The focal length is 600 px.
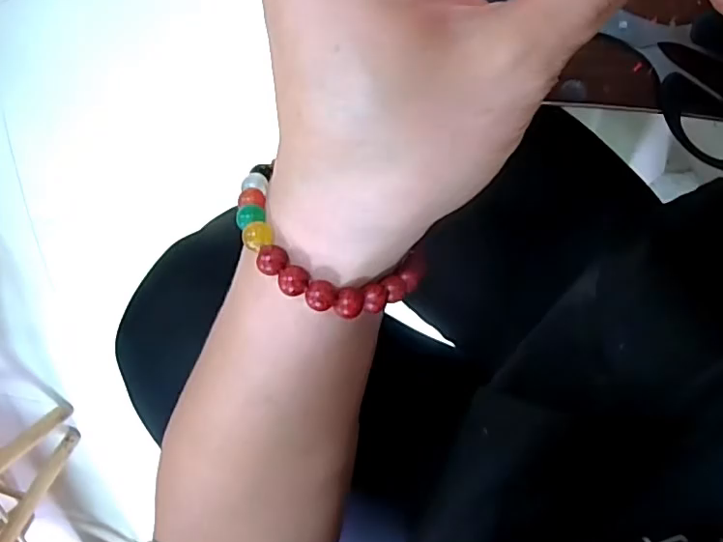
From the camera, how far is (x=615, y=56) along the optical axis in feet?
0.731

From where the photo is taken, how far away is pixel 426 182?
13.3 centimetres

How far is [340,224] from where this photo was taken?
144 mm

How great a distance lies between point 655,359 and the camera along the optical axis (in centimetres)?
28.8

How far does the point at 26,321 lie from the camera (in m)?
1.097

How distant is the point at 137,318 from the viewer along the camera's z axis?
29.1 cm
